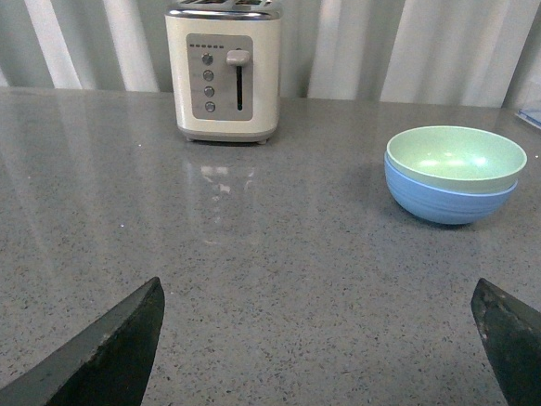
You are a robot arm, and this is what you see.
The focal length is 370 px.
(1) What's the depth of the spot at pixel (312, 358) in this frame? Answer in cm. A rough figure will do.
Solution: 25
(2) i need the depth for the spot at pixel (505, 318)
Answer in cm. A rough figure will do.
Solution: 8
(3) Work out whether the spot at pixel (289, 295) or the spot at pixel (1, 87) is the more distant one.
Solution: spot at pixel (1, 87)
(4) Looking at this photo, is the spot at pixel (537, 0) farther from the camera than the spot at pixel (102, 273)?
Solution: Yes
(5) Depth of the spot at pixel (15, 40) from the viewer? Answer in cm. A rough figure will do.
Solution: 77
